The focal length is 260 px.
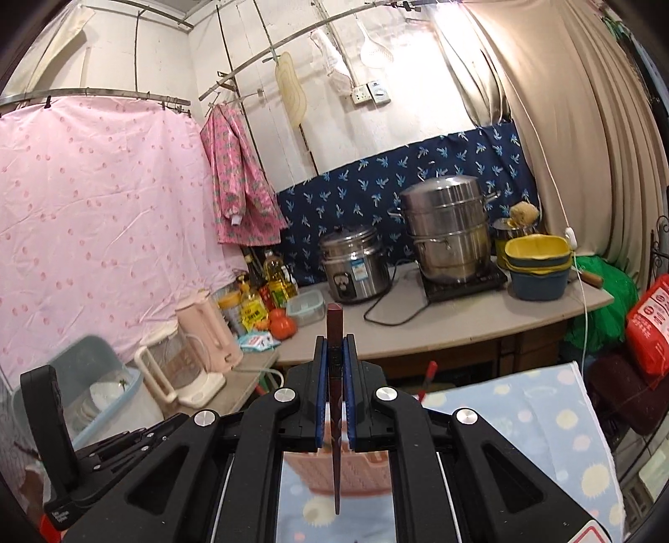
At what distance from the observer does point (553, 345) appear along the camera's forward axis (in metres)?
0.629

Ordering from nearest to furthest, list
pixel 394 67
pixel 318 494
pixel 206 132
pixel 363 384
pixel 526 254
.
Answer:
1. pixel 363 384
2. pixel 318 494
3. pixel 526 254
4. pixel 394 67
5. pixel 206 132

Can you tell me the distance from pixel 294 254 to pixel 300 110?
711mm

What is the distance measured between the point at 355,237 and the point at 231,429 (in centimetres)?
87.7

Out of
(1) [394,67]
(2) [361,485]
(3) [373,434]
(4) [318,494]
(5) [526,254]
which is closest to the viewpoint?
(3) [373,434]

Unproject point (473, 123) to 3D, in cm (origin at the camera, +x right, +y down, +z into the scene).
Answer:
(64.3, -73.6, 92.1)

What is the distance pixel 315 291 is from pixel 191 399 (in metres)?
0.639

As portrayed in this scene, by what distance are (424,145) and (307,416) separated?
3.675 feet

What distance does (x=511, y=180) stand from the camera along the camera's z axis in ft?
2.664

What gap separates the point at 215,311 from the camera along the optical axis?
67.0 cm

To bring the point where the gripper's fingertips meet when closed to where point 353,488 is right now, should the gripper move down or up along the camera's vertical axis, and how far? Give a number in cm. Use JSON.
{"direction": "down", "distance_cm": 29.2}

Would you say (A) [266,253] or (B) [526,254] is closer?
(B) [526,254]

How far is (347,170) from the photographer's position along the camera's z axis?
1060 mm

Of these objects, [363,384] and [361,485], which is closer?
[363,384]

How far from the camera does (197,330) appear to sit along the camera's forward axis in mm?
668

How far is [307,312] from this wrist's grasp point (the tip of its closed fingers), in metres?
0.797

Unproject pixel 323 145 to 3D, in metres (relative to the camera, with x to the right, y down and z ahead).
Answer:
(-0.064, -0.665, 1.148)

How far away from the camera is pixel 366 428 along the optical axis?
0.064m

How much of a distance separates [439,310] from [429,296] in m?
0.064

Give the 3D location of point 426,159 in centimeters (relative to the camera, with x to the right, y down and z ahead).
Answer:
(37.7, -50.8, 95.4)

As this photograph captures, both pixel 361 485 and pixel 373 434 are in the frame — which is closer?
pixel 373 434

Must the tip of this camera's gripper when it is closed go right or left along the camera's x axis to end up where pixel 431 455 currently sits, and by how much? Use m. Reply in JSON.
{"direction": "right", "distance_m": 0.021}

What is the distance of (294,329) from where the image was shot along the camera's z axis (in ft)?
2.939

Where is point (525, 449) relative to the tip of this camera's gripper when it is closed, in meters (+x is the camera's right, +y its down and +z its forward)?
(0.307, 0.238, 0.139)

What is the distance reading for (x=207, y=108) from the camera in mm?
1084

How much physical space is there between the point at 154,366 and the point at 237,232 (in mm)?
733

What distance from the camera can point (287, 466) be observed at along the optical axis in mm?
414
